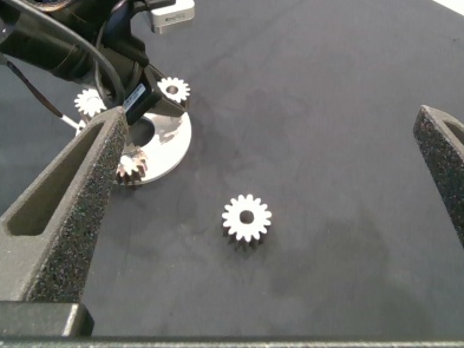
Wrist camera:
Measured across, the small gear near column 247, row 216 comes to 4.8 cm.
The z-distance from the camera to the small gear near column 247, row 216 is 41.0 cm.
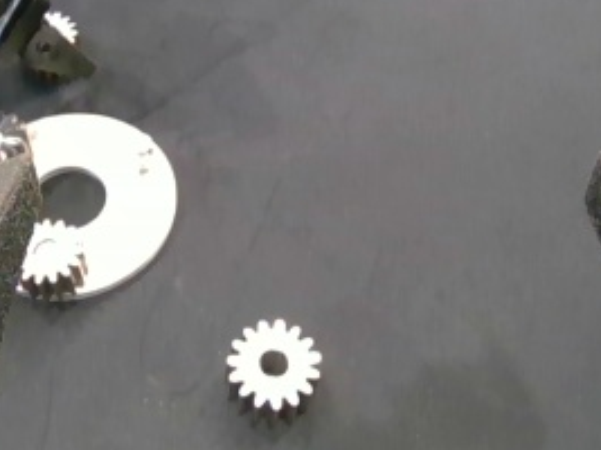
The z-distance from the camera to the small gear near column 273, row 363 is 41.2 cm.
